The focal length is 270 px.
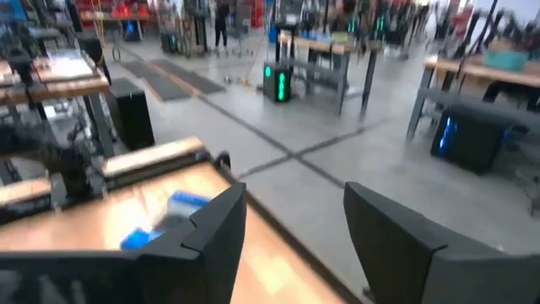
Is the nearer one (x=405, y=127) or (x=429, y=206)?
(x=429, y=206)

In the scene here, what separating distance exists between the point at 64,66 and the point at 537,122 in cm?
365.7

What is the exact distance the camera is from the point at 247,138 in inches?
123.78

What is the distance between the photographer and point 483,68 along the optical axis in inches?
98.54

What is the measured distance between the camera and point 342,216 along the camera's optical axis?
205.5cm

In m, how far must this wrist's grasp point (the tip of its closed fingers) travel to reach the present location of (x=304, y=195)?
2.195

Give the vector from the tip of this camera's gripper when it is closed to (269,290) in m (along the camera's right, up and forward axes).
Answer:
(-0.012, -0.245, 0.406)

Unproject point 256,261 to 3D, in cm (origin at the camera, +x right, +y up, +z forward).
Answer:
(-2.8, -23.0, 57.4)

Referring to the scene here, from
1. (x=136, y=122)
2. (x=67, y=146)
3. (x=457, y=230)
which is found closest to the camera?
(x=67, y=146)

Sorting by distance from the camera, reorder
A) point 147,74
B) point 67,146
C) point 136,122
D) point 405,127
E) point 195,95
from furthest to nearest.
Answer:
point 147,74 > point 195,95 > point 405,127 > point 136,122 > point 67,146

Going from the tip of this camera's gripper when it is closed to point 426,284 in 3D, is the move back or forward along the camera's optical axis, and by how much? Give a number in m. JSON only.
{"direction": "back", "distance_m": 0.051}

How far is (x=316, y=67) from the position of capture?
3.744 meters

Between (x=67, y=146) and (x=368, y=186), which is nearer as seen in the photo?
(x=67, y=146)

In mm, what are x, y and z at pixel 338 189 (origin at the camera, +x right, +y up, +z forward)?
(593, -320, 2350)

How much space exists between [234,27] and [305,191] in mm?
4924

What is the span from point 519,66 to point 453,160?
1.006 m

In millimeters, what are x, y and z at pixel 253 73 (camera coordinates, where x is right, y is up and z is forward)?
(-332, 1593, 5461)

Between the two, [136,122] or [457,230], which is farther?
[136,122]

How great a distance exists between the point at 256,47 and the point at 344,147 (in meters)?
4.295

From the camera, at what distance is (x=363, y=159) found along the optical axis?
2.853 m

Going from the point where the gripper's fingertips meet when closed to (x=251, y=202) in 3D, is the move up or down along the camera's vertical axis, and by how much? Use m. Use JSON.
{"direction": "down", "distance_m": 0.116}

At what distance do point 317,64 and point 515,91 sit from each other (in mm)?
2235

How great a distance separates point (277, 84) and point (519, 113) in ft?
9.303

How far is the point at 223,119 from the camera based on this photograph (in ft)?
11.853

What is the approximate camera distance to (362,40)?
3.483 meters

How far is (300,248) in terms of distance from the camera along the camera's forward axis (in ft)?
1.957

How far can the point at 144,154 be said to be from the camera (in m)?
0.962
